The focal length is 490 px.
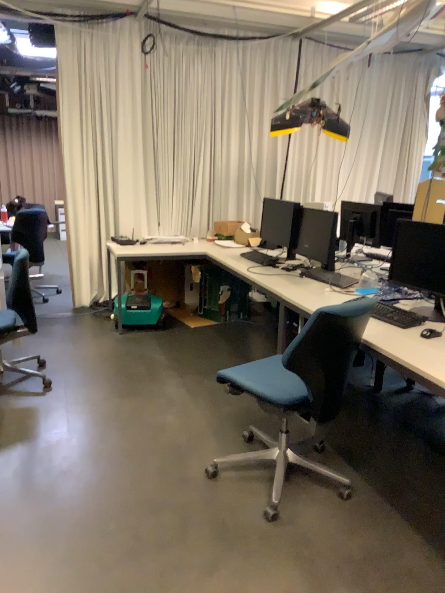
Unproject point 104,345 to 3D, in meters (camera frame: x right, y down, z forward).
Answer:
(-0.99, 0.42, 4.07)

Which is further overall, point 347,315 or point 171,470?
point 171,470

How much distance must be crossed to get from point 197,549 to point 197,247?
9.79 feet

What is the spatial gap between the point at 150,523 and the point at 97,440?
0.73 meters

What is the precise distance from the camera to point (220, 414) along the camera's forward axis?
9.88ft

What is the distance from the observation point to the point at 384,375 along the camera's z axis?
11.5ft

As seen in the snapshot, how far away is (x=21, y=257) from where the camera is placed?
3.14 metres

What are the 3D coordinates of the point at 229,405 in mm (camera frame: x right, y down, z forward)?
(39, 709, 3143)

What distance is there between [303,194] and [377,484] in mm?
3268

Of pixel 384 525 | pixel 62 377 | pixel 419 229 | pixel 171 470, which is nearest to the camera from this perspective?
pixel 384 525

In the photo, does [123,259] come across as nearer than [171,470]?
No

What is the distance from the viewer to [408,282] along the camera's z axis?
8.82 feet

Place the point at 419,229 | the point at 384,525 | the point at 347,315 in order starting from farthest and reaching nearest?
the point at 419,229
the point at 384,525
the point at 347,315

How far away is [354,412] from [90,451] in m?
1.60

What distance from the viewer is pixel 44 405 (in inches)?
119

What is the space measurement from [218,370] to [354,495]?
102 centimetres

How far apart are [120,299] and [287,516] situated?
2882 millimetres

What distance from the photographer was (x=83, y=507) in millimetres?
2145

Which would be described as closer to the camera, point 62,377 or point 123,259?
point 62,377

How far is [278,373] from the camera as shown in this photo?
245 centimetres

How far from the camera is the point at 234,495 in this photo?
225 centimetres

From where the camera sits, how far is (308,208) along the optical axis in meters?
3.77

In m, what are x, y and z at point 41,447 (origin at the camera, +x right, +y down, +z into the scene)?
(-0.96, 0.80, 2.58)
